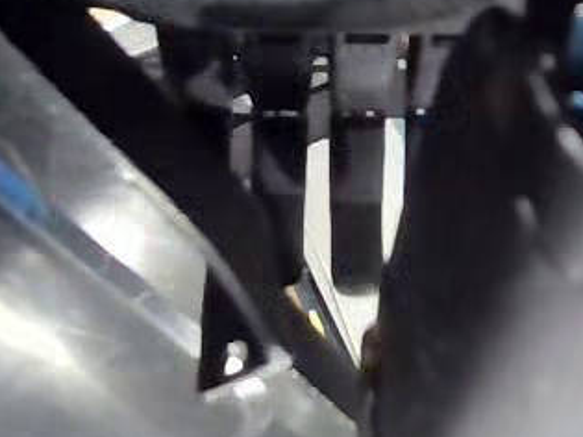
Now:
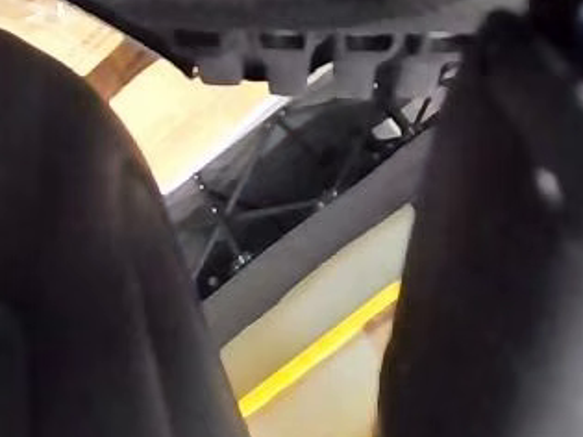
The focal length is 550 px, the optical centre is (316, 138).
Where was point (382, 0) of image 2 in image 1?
on the gripper
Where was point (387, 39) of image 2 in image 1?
on the gripper
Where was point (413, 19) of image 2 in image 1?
on the gripper
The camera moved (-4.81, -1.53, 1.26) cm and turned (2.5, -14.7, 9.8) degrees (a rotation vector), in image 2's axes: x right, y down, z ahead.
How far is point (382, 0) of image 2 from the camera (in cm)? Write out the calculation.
Match in image 1: it moves with the camera, so can't triangulate
Estimated depth ≈ 5.9 cm
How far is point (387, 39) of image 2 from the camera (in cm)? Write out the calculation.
Match in image 1: it moves with the camera, so can't triangulate
Estimated depth ≈ 9.2 cm
